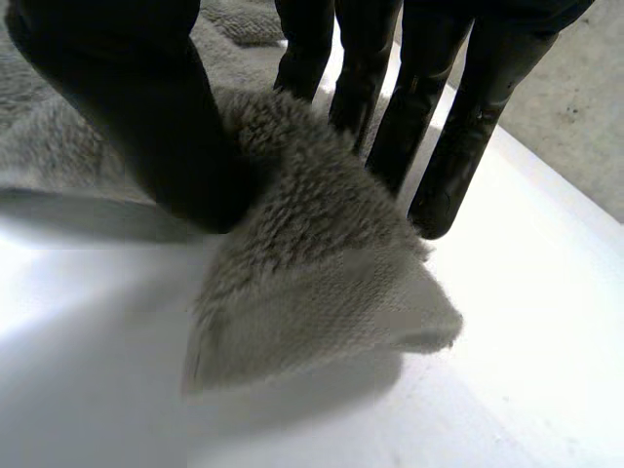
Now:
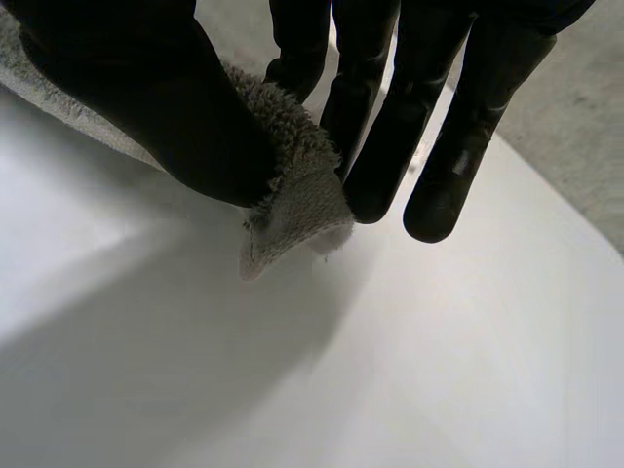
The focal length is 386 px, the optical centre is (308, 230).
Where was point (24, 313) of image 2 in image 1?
out of view
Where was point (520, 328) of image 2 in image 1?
out of view
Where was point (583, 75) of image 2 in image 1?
out of view
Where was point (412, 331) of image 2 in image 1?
out of view
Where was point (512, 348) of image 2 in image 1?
out of view
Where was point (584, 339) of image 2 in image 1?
out of view
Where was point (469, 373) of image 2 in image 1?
out of view
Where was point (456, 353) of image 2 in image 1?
out of view
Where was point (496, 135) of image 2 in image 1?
[619, 224]
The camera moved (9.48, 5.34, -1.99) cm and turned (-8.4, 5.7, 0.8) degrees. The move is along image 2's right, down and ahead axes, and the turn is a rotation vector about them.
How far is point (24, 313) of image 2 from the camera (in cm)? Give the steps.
In image 1: out of view, so can't triangulate
Depth by eye ≈ 12.8 cm
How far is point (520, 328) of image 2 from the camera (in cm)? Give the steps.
In image 1: out of view, so can't triangulate
Depth by eye ≈ 29.0 cm
